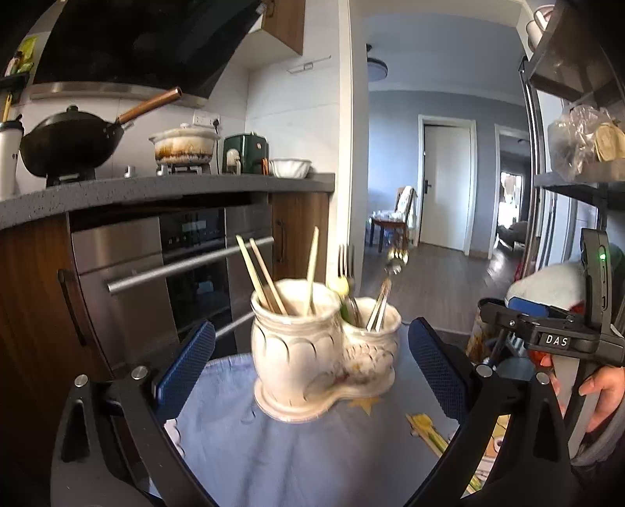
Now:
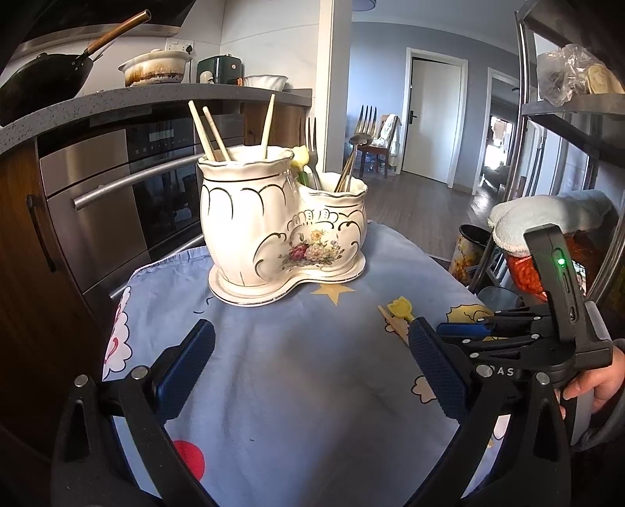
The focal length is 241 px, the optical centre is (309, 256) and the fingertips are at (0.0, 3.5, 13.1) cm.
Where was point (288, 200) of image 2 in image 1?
[336, 343]
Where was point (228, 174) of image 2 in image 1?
[285, 328]
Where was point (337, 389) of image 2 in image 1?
[371, 488]
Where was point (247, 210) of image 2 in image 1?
[302, 357]
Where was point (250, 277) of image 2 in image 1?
[298, 402]
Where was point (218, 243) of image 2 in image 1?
[271, 378]
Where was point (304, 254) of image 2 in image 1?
[345, 380]
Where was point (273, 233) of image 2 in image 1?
[322, 372]
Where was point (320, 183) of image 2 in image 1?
[357, 308]
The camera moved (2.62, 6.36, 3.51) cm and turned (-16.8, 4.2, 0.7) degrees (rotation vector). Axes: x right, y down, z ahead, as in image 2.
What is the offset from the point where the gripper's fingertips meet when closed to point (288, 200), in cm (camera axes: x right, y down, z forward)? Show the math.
Same point in image 1: (336, 343)
Lens distortion: too large to triangulate
Depth by eye ~ 19.9 cm
Right of the camera = (x - centre x) * depth / focal length = (288 - 309) * 19.9 / 241 = -1.7 cm
Down from the camera = (y - centre y) * depth / focal length = (200 - 256) * 19.9 / 241 = -4.6 cm
Offset = (right, down, depth) - fingertips = (-1.7, -4.6, 19.9) - (0.0, 3.5, 13.1) = (-1.7, -8.1, 6.8) cm
Between the fingers? no
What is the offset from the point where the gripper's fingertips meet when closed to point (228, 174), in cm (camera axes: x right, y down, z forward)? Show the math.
Same point in image 1: (285, 328)
Lens distortion: too large to triangulate
Depth by eye ~ 16.7 cm
Right of the camera ~ -6.1 cm
Down from the camera ~ -6.2 cm
Offset = (right, down, depth) - fingertips = (-6.1, -6.2, 16.7) - (0.0, 3.5, 13.1) = (-6.1, -9.7, 3.6) cm
Between the fingers? no
